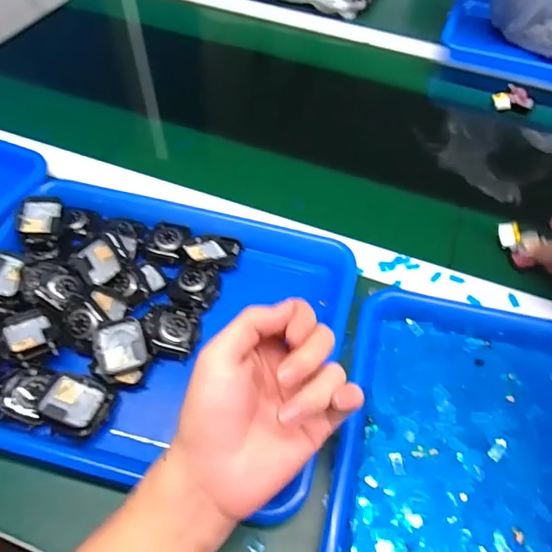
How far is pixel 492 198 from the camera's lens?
86.2cm

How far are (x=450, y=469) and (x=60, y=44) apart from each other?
839 millimetres

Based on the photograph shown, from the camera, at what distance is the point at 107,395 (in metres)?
0.377

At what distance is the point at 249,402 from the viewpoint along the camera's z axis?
10.69 inches

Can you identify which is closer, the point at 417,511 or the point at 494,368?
the point at 417,511

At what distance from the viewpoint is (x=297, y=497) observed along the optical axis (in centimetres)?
32.6

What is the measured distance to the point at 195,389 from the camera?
261mm

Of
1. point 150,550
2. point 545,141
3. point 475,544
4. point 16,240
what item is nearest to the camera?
point 150,550

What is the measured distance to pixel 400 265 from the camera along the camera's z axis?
46.3 centimetres

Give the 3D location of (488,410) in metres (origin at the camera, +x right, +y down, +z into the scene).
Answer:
(0.175, 0.110, 0.375)

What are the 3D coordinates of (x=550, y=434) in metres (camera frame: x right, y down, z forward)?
(0.220, 0.127, 0.361)

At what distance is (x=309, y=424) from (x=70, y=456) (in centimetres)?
19.0

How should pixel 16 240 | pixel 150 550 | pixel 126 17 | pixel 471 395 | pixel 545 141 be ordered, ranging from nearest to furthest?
pixel 150 550 < pixel 471 395 < pixel 16 240 < pixel 545 141 < pixel 126 17

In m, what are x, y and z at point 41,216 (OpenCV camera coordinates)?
(-0.224, -0.058, 0.464)

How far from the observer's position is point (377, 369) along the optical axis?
1.291ft

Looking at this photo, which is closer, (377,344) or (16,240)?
(377,344)

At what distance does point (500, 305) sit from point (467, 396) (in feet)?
0.356

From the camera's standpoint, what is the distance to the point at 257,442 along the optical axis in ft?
0.881

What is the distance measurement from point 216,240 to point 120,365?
145 mm

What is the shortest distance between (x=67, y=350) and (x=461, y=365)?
0.331 m

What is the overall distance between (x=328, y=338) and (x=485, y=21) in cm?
64.6

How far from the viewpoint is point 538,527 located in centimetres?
32.7

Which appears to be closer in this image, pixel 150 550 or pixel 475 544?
pixel 150 550
